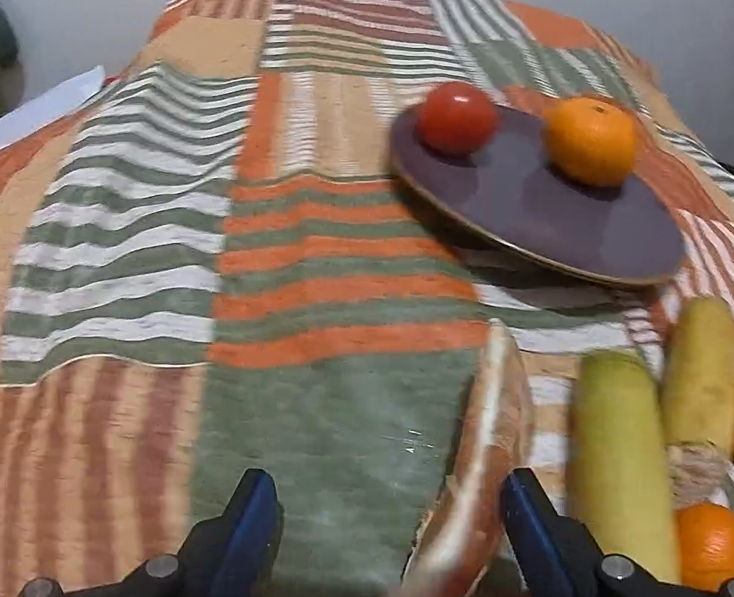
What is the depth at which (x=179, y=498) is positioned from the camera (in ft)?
0.39

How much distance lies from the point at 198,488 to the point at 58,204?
18.1 cm

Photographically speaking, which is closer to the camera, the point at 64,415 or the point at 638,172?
the point at 64,415

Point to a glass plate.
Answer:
[535, 201]

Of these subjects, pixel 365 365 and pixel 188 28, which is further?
pixel 188 28

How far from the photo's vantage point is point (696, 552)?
9.8 cm

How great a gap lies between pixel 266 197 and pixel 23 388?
15.3 cm

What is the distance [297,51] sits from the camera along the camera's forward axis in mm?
386

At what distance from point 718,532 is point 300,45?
0.47 m

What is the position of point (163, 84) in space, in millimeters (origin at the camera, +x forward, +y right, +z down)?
(296, -156, -169)

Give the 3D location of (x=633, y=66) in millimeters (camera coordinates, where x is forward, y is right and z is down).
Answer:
(482, 352, -334)

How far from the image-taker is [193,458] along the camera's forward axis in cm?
13.2

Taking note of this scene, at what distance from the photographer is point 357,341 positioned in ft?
0.57

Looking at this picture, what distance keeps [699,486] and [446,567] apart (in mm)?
110

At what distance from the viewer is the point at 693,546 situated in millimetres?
100

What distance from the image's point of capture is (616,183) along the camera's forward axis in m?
0.27

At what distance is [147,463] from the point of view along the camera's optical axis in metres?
0.13

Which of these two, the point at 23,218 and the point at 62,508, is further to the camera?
the point at 23,218
